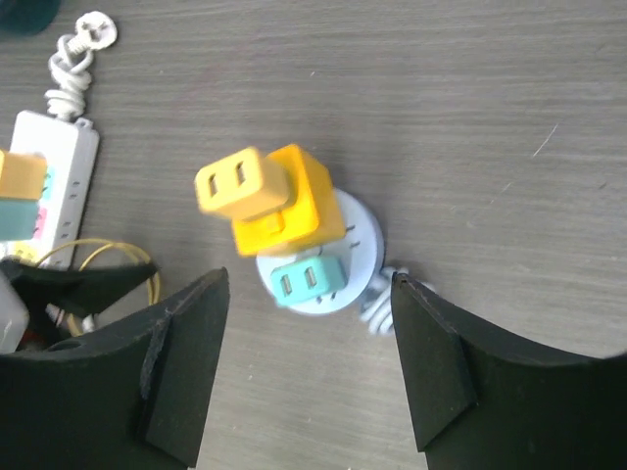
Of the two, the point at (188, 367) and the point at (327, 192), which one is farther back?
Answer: point at (327, 192)
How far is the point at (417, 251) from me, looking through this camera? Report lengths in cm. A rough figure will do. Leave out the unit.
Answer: 31
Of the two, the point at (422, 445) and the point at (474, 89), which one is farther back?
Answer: point at (474, 89)
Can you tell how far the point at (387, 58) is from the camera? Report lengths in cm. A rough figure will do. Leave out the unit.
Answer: 31
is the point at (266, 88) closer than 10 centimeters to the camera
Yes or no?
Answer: No.
